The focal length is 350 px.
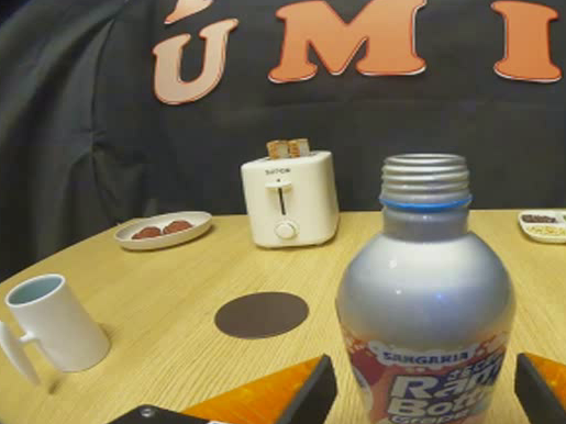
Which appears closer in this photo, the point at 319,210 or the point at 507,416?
the point at 507,416

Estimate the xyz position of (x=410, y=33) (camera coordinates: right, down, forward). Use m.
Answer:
(0.264, -0.510, 0.725)

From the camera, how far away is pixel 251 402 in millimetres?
108

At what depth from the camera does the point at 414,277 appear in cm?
11.3

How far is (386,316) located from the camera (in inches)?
4.55

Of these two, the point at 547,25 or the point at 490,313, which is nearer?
the point at 490,313

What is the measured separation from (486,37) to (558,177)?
454 millimetres

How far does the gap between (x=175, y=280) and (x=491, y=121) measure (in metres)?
0.773

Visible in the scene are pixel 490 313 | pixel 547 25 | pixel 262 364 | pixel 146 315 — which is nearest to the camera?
pixel 490 313

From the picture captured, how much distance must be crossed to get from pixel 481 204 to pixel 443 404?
2.605 ft

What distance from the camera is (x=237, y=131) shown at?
95.9cm

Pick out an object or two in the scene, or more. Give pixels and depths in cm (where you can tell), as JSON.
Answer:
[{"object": "white cup", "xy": [54, 324]}, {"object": "round dark coaster", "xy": [262, 315], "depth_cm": 37.9}, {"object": "white toaster", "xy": [290, 197]}, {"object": "silver bottle", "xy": [424, 313], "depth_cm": 10.8}]

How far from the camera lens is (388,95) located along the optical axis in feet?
2.595

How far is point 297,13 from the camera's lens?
2.655 ft

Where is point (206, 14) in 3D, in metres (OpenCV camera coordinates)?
(-0.306, -0.667, 0.900)

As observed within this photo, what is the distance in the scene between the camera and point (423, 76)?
2.447 ft

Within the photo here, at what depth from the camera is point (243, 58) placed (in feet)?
2.954

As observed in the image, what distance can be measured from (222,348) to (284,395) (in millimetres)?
224
